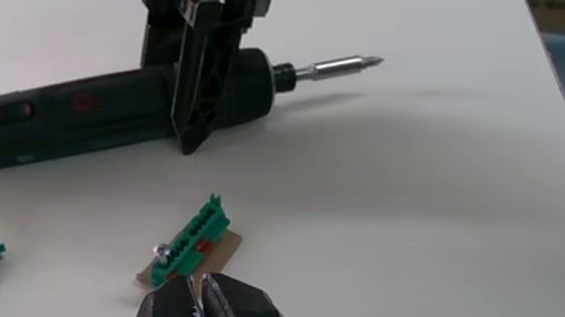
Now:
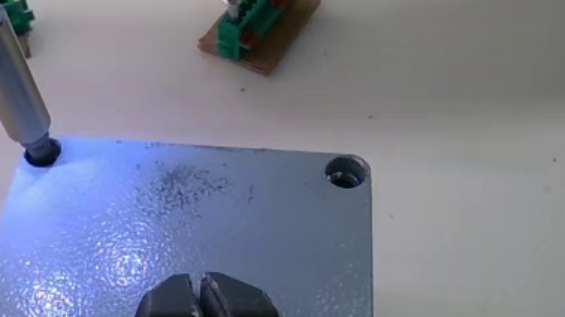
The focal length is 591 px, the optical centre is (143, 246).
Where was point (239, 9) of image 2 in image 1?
[168, 256]
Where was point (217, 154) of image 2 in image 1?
out of view
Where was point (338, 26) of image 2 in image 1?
[253, 265]
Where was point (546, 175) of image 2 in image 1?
out of view
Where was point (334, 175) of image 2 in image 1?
out of view
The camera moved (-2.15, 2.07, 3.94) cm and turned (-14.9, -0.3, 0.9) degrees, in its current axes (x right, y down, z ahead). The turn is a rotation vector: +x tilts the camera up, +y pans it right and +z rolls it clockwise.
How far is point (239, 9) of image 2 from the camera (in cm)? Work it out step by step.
In image 1: (168, 256)
Lens distortion: small
Without the rotation = (168, 256) rotated by (14.9, 0.3, -0.9) degrees = (171, 99)
Parallax in y = 99 − 9 = 90 px
Pixels from centre = 99 − 246 = -147 px
Depth = (focal length × move down − pixels from centre × move ahead) / parallax = (591 × 2.07 − (-147) × 3.94) / 90 = (1223.37 − (-579.18)) / 90 = 1802.55 / 90 = 20.0 cm
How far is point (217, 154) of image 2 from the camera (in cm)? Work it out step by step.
In image 1: out of view, so can't triangulate
Depth by eye ≈ 12.5 cm
